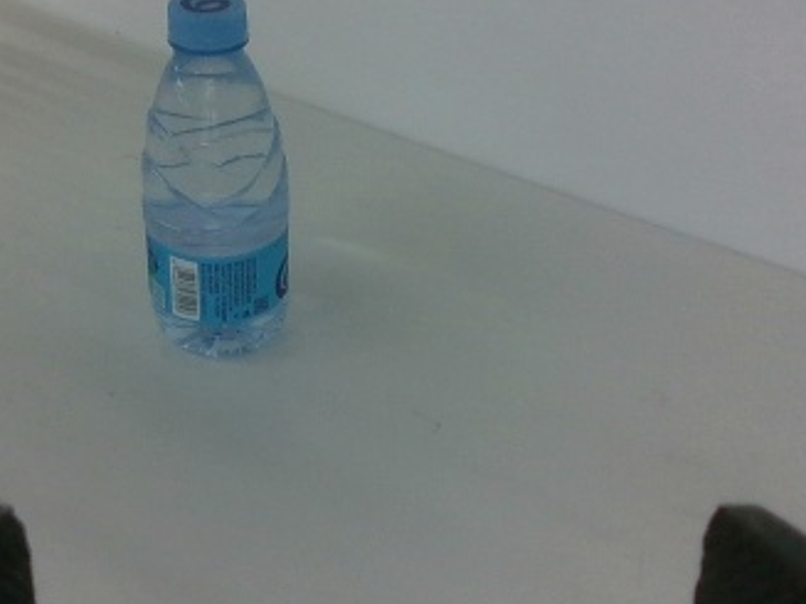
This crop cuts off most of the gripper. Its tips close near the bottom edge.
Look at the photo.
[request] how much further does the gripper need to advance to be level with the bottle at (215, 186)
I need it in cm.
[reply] The bottle at (215, 186) is 34.4 cm ahead.
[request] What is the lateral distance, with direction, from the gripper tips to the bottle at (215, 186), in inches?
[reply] 1.9 in to the left to line up with the bottle at (215, 186).
